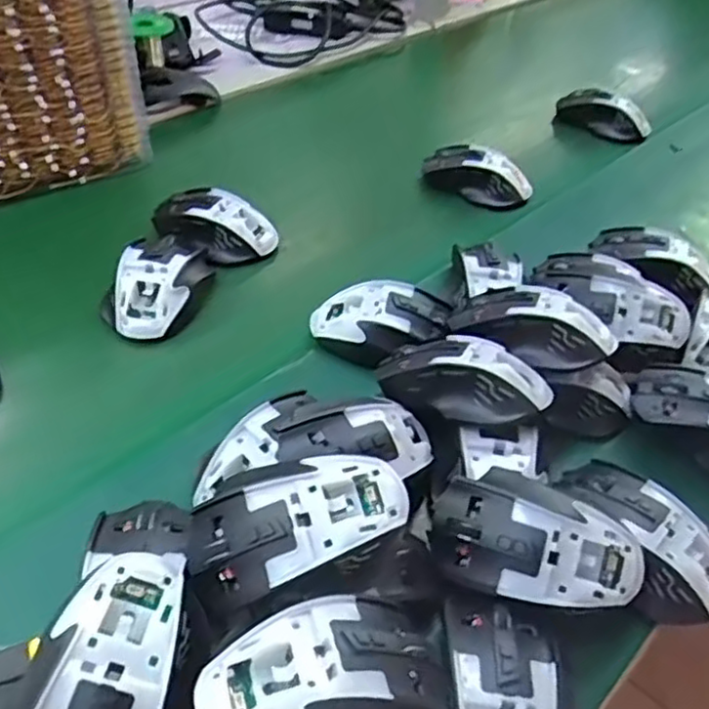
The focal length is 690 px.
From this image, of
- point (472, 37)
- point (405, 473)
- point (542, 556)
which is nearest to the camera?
point (542, 556)

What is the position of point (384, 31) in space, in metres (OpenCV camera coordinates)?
(0.047, -0.512, 1.100)

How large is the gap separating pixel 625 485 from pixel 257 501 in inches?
9.36

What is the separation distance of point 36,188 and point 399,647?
58.2cm

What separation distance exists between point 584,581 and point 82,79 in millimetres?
609

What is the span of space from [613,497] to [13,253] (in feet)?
2.068

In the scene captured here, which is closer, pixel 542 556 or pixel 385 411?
pixel 542 556

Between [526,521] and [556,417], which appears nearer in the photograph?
[526,521]

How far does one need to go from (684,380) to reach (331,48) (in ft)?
2.470

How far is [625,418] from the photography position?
0.502m

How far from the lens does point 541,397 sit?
0.455 metres

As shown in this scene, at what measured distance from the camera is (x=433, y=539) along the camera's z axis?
1.327ft

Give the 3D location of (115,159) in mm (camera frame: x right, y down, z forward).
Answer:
(-253, -207, 735)

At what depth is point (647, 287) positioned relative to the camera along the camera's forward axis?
0.541 m

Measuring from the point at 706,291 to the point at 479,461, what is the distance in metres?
0.322

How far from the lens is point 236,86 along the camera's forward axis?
97.4 centimetres

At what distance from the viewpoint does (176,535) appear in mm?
391

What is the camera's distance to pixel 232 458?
1.406 ft

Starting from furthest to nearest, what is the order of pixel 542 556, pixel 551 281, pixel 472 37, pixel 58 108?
pixel 472 37
pixel 58 108
pixel 551 281
pixel 542 556

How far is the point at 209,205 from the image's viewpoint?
63.3cm

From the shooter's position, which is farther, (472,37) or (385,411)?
(472,37)

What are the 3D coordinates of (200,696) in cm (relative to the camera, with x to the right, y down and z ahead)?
(-6.7, 14.9, 30.2)

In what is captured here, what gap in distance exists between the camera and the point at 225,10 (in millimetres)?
1092
